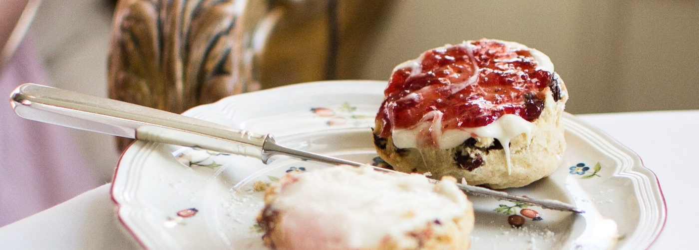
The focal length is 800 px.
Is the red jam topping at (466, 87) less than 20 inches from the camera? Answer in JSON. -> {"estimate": true}
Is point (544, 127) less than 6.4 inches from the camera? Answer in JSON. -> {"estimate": false}
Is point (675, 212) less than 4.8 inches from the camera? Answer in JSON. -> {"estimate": false}
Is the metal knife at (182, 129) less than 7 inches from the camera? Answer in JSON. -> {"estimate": false}
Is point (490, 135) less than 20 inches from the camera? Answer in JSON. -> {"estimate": true}
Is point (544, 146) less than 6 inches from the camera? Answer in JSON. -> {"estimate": false}
